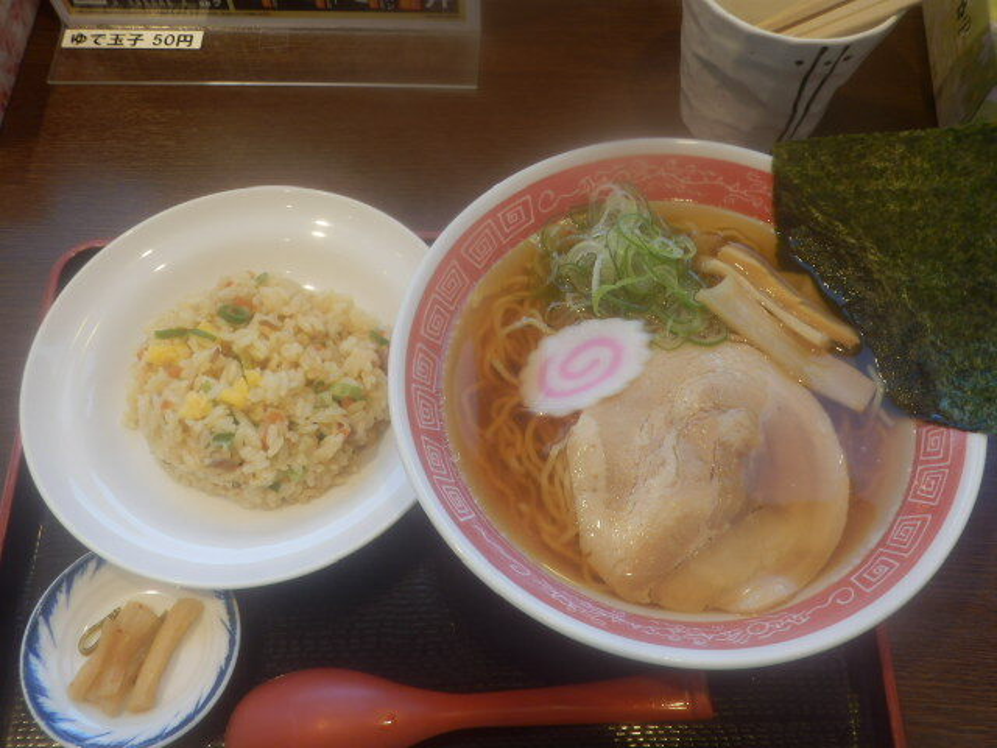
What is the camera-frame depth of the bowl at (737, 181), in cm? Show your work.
Edges: (496, 183), (851, 640)
Actual span across the line of sight ≈ 23.1 cm
Span in pixels = √((851 − 496)² + (640 − 183)²) = 579 px
Focal length ≈ 1070 px
Distance from the camera = focal length × actual span ÷ span in pixels = 1070 × 23.1 ÷ 579 = 42.7 cm
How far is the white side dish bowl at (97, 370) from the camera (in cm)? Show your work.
Edges: (20, 441), (396, 441)
Actual span across the line of sight ≈ 16.3 cm
Span in pixels = 396 − 20 = 376 px
Distance from the camera = focal length × actual span ÷ span in pixels = 1070 × 16.3 ÷ 376 = 46.4 cm
